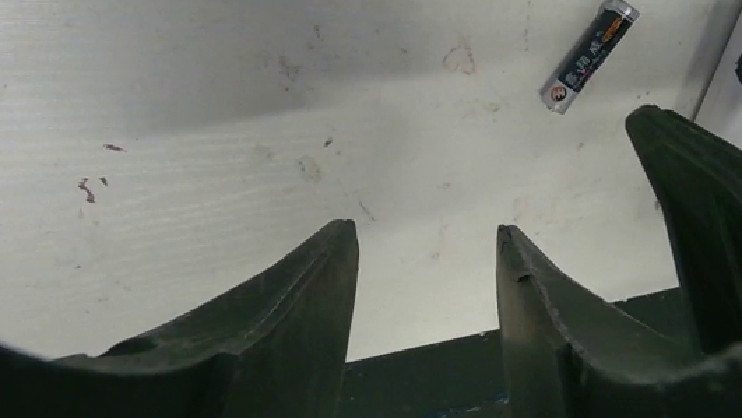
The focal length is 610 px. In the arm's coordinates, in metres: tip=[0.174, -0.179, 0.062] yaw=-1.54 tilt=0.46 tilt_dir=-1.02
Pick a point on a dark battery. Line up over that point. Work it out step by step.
Dark battery: at (616, 17)
Where the gripper would land: (361, 117)
Error right in the picture ≈ 0.085 m
Error up in the picture ≈ 0.022 m
Picture right, in the arm's axes = (cos(yaw), sin(yaw)) = (cos(-1.54), sin(-1.54)) = (0.031, -1.000)
Picture up, in the arm's axes = (-sin(yaw), cos(yaw)) = (1.000, 0.031)
Move = error right · picture right + error up · picture up = 0.085 · (0.031, -1.000) + 0.022 · (1.000, 0.031) = (0.025, -0.084) m
Goal = tip + move = (0.174, -0.179) + (0.025, -0.084) = (0.199, -0.263) m
Distance to move = √(0.025² + (-0.084)²) = 0.088 m
Lined up to begin with (within 0.02 m)? 0.088 ≥ 0.02, so no
